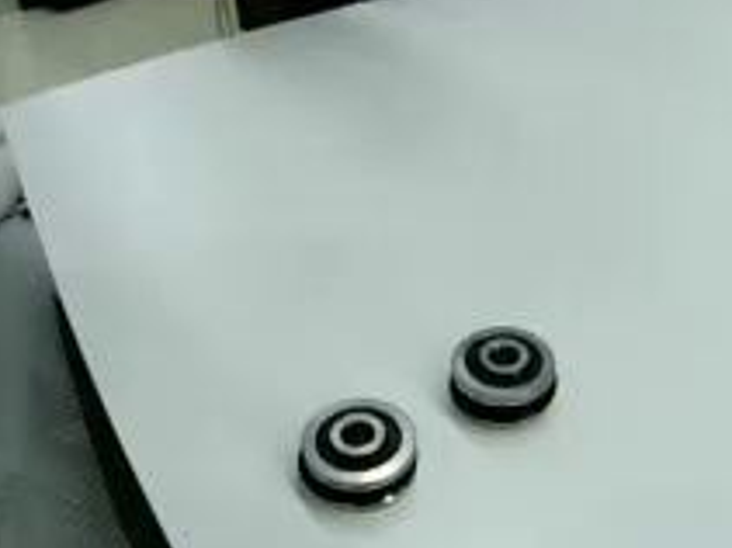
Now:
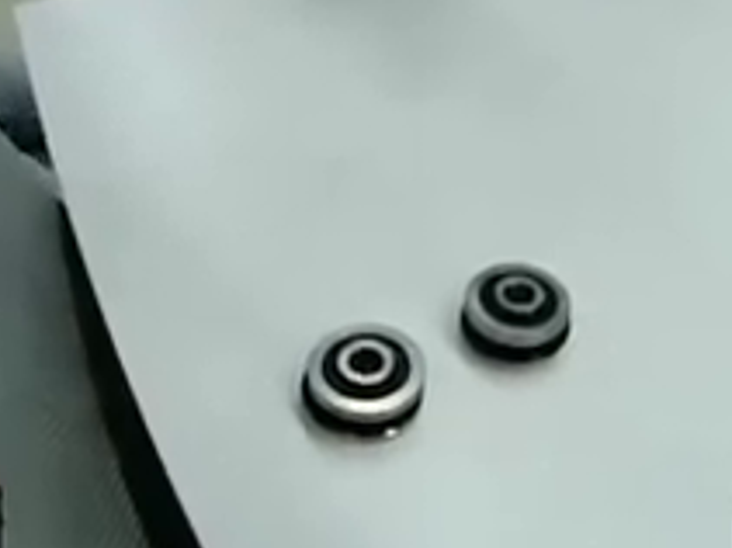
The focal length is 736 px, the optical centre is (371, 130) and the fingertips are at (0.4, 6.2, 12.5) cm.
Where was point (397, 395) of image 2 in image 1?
[391, 464]
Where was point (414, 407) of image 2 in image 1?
[408, 473]
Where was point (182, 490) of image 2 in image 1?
out of view
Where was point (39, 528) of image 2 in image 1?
out of view
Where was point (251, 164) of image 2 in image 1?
[238, 247]
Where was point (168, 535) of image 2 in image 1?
out of view
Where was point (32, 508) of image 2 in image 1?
out of view
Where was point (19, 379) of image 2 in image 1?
[27, 470]
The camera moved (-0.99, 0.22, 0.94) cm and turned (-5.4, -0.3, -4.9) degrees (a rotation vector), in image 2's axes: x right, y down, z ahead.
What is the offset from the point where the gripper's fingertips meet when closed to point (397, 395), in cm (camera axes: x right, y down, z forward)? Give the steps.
Same point in image 1: (391, 464)
Lens distortion: too large to triangulate
Estimated depth ≈ 23.9 cm
Right of the camera ≈ 0.9 cm
Down from the camera ≈ 9.1 cm
Offset = (right, down, depth) - fingertips = (0.9, 9.1, 23.9) - (0.4, 6.2, 12.5) = (0.5, 2.9, 11.4) cm
If I closed now, would that point be between the fingertips? no
